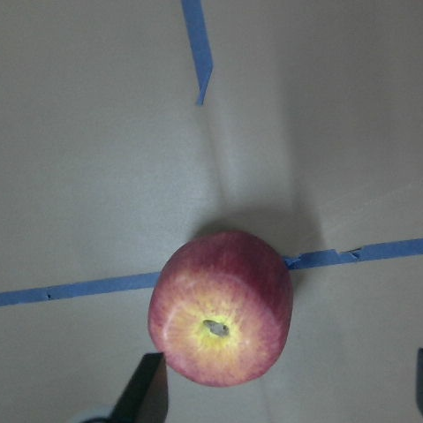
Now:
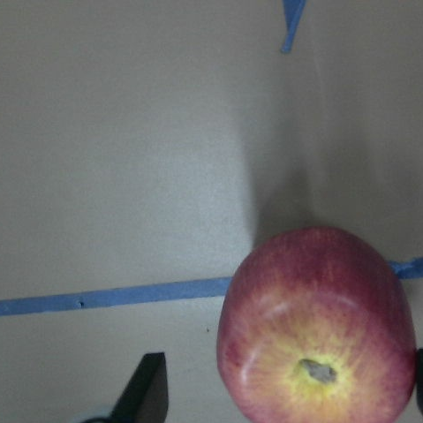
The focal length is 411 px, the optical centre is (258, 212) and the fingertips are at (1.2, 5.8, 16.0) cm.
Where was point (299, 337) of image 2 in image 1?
[201, 303]
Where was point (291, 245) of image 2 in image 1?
[203, 243]
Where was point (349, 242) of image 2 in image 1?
[245, 240]
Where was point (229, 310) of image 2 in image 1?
[155, 289]
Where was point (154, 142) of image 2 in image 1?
[105, 168]
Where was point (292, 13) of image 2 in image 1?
[203, 78]
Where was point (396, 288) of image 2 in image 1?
[280, 273]
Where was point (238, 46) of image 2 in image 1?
[165, 99]
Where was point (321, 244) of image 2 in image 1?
[222, 241]
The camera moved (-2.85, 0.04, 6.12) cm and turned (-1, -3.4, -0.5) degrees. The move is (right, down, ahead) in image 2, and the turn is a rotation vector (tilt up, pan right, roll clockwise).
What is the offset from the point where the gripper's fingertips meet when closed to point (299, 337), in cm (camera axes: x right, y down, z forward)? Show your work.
In image 1: (201, 303)
Lens distortion: small
Corrected for the turn = (201, 303) rotated by (1, 3.4, 0.5) degrees = (225, 295)
Shift in x = 225 - 299 = -74 px
Pixels from centre = 225 - 258 = -33 px
Depth = (focal length · move right - pixels from centre · move ahead) / shift = (411 · (-2.85) - (-33) · 6.12) / (-74) = (-1171.35 - (-201.96)) / (-74) = -969.39 / (-74) = 13.1 cm
Right of the camera = (x - centre x) · depth / focal length = (299 - 258) · 13.1 / 411 = 1.3 cm
Down from the camera = (y - centre y) · depth / focal length = (337 - 212) · 13.1 / 411 = 4.0 cm
From the fingertips = (right, down, depth) - fingertips = (1.3, 4.0, 13.1) - (1.2, 5.8, 16.0) = (0.1, -1.8, -2.9) cm
Between the fingers? no
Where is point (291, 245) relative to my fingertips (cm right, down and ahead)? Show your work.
In image 1: (203, 243)
Lens distortion: small
Corrected for the turn = (203, 243) rotated by (1, 3.4, 0.5) degrees = (227, 235)
Shift in x = 227 - 291 = -64 px
Pixels from centre = 227 - 258 = -31 px
Depth = (focal length · move right - pixels from centre · move ahead) / shift = (411 · (-2.85) - (-31) · 6.12) / (-64) = (-1171.35 - (-189.72)) / (-64) = -981.63 / (-64) = 15.3 cm
Right of the camera = (x - centre x) · depth / focal length = (291 - 258) · 15.3 / 411 = 1.2 cm
Down from the camera = (y - centre y) · depth / focal length = (245 - 212) · 15.3 / 411 = 1.2 cm
From the fingertips = (right, down, depth) - fingertips = (1.2, 1.2, 15.3) - (1.2, 5.8, 16.0) = (0.0, -4.6, -0.7) cm
Between the fingers? no
